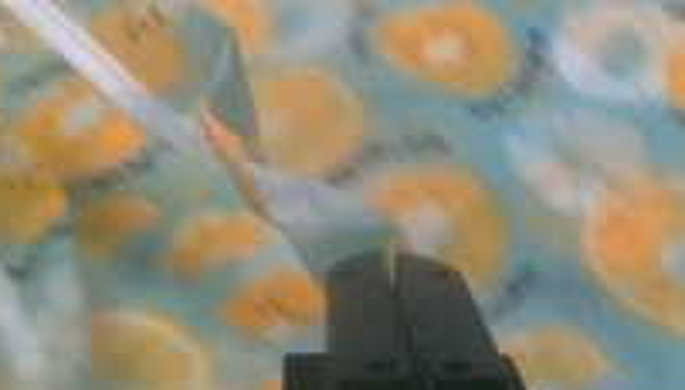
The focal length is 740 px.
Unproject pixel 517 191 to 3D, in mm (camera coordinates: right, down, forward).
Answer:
(51, -1, 217)

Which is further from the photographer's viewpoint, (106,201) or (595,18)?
(595,18)

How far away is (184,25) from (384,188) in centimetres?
8.0

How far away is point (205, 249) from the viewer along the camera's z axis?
179mm

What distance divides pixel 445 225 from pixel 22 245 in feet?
0.367

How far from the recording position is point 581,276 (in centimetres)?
19.5

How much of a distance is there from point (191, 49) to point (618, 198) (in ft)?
0.413

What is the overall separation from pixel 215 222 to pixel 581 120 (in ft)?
0.402

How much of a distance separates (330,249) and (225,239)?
0.055m

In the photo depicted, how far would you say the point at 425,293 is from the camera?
9.8 centimetres

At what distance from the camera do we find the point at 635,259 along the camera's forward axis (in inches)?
7.81

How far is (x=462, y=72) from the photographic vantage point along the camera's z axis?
25.3cm

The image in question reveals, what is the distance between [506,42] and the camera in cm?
26.2

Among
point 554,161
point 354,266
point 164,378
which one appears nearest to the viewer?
point 354,266

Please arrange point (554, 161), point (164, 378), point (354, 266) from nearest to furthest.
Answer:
1. point (354, 266)
2. point (164, 378)
3. point (554, 161)

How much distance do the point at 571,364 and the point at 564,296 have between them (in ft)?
0.066

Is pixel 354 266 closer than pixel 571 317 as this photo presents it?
Yes

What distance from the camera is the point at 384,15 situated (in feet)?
0.898

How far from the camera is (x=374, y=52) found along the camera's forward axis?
26.1cm

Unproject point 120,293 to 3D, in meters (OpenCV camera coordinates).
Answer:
(-0.054, 0.024, 0.176)

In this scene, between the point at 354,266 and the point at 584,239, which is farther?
the point at 584,239

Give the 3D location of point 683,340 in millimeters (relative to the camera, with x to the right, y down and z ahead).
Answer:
(84, 36, 181)

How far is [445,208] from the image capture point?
214 mm
